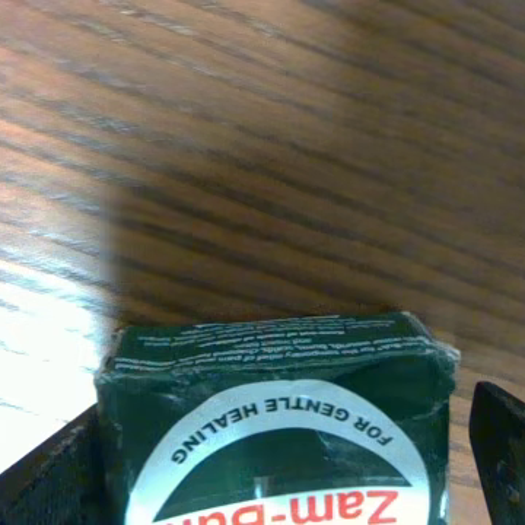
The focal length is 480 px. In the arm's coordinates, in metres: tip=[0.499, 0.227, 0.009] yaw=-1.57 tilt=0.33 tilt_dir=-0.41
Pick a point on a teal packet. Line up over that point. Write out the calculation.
Teal packet: pixel (274, 417)
Going straight down, the gripper lands at: (280, 434)
Error right in the image ≈ -0.003 m
Error up in the image ≈ 0.012 m
Image right, in the arm's axes = (cos(yaw), sin(yaw)) = (cos(-1.57), sin(-1.57)) = (0.001, -1.000)
Image up, in the arm's axes = (-sin(yaw), cos(yaw)) = (1.000, 0.001)
Move = error right × image right + error up × image up = -0.003 × (0.001, -1.000) + 0.012 × (1.000, 0.001) = (0.012, 0.003) m
New position = tip + move = (0.499, 0.227) + (0.012, 0.003) = (0.511, 0.230) m
Distance to move = √(0.012² + 0.003²) = 0.012 m
Lined up before the move (within 0.02 m)? 0.012 < 0.02, so yes
